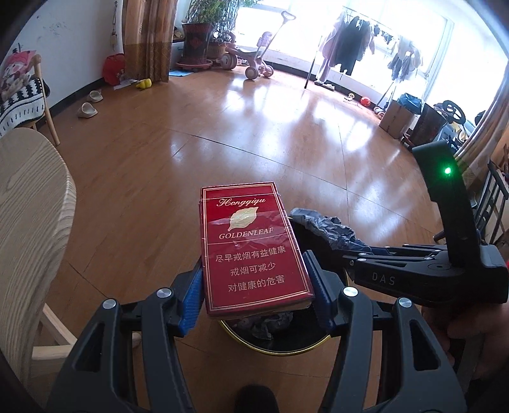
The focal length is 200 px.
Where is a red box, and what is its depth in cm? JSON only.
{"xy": [255, 271], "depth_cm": 9.7}
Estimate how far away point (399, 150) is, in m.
1.551
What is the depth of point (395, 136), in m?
1.724
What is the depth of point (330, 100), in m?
1.892
